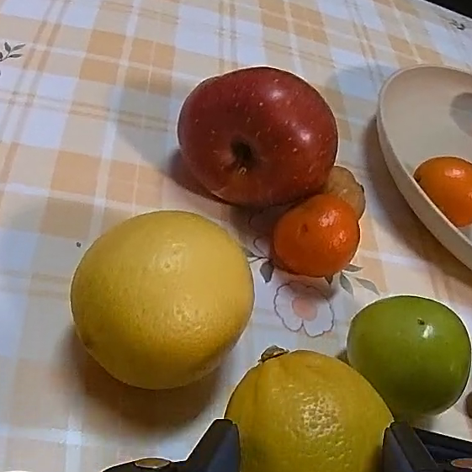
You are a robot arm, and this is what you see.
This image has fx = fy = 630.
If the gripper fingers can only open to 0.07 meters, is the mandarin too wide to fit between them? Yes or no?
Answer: no
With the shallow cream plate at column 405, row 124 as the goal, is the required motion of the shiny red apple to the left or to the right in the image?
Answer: right
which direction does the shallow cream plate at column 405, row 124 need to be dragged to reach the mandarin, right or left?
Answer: left
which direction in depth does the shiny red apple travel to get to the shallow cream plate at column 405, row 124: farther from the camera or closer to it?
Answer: farther
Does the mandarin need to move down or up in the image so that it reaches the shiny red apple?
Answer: up
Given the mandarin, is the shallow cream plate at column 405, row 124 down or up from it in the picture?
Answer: up
